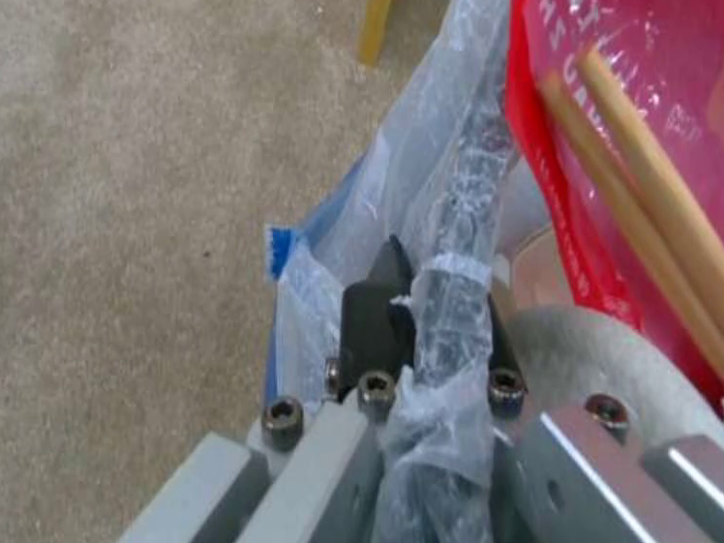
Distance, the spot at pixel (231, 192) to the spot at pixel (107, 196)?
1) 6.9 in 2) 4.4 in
2)

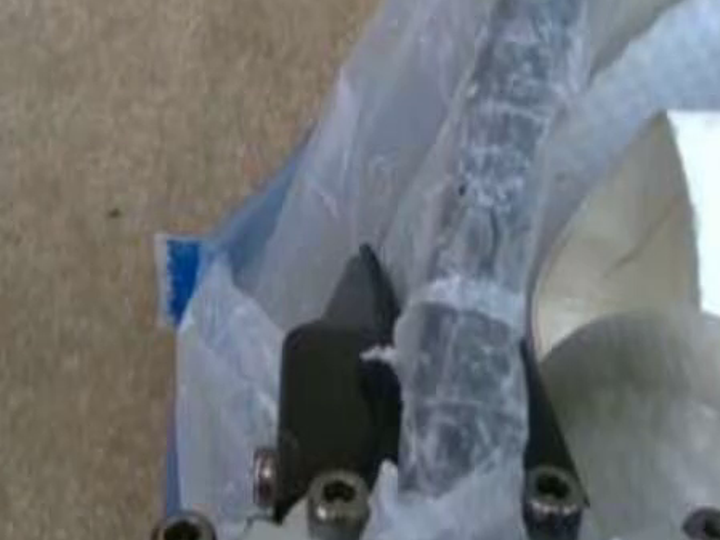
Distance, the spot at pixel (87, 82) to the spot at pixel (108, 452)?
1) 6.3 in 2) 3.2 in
1)

